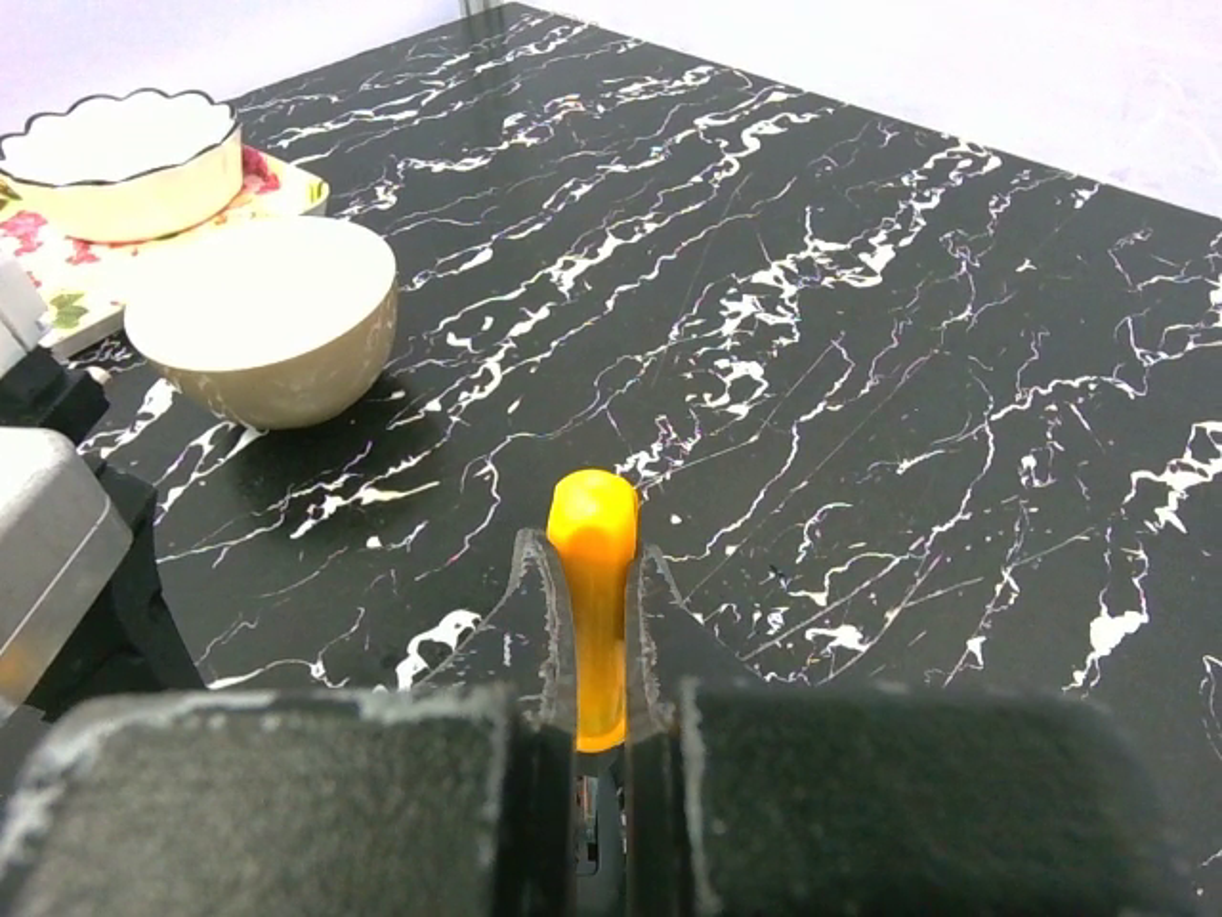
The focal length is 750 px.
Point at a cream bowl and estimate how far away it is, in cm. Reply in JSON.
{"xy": [264, 316], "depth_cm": 36.6}
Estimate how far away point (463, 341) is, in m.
0.398
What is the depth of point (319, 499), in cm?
32.7
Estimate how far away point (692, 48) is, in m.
0.663
